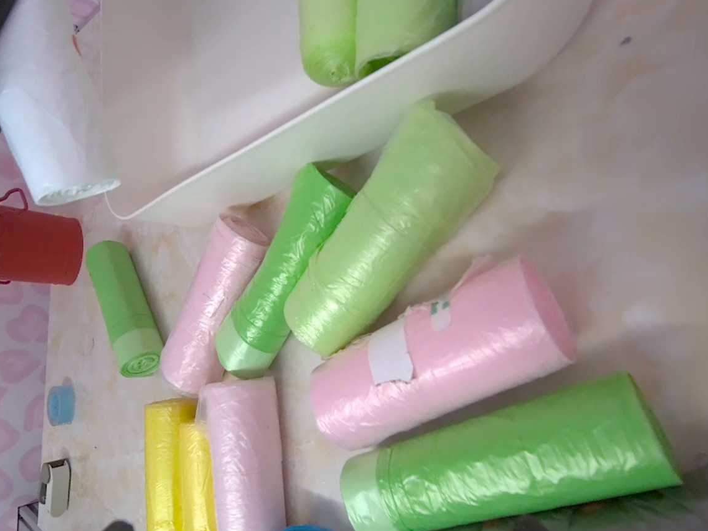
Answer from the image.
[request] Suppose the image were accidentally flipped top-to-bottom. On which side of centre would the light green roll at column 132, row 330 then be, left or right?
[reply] left
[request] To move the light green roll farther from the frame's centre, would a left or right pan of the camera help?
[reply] right
